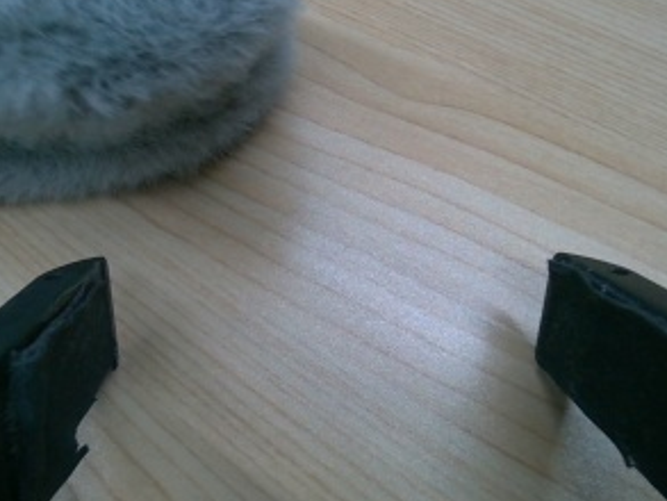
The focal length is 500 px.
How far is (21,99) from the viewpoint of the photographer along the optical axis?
9.1 cm

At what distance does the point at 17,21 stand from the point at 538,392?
12.6 cm

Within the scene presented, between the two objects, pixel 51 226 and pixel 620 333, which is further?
pixel 51 226

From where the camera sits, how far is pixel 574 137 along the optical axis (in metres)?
0.135

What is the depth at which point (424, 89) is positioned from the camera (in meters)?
0.139

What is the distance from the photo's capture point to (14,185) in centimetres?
10.9

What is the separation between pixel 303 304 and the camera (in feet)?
0.351

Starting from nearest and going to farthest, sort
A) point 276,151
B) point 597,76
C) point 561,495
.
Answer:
point 561,495, point 276,151, point 597,76

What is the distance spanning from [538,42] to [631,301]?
105 mm

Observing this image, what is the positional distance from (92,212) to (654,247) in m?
0.132

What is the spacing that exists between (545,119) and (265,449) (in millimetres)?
109

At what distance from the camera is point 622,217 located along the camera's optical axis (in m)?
0.125

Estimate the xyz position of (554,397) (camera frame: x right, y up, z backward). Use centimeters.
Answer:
(4.4, -2.9, -10.4)

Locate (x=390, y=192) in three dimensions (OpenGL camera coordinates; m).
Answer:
(0.013, 0.014, -0.122)

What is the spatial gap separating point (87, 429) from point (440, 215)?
0.089 m

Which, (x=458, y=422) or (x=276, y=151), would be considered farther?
(x=276, y=151)

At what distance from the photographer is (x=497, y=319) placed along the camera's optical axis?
4.33 inches

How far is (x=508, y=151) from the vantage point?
13.1 centimetres

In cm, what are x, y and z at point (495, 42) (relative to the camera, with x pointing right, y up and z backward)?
(4.7, 6.1, -15.0)

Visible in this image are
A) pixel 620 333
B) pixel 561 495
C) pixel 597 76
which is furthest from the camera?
pixel 597 76

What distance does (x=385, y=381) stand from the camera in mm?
102

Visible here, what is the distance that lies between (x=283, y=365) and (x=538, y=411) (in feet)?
0.168

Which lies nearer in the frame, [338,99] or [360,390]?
[360,390]
